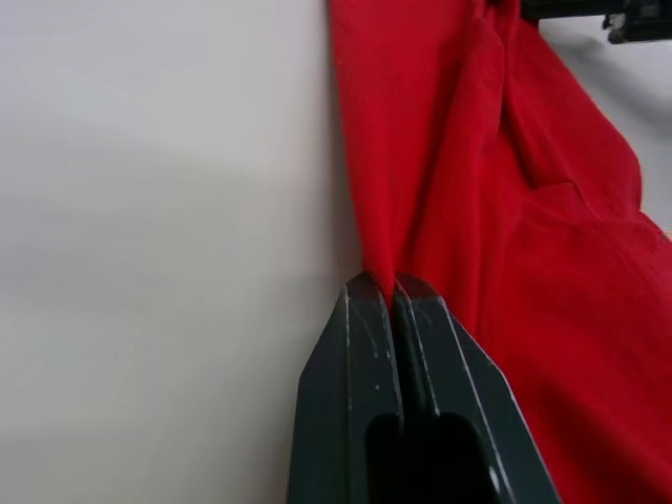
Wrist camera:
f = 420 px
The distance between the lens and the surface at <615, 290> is 12 cm.
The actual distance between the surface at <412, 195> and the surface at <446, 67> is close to 8 cm.
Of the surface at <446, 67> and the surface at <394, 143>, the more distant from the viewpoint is the surface at <446, 67>.
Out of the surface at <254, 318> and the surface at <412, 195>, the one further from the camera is the surface at <412, 195>.
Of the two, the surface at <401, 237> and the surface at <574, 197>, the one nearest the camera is the surface at <401, 237>.
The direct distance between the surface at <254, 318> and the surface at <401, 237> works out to 4 cm.
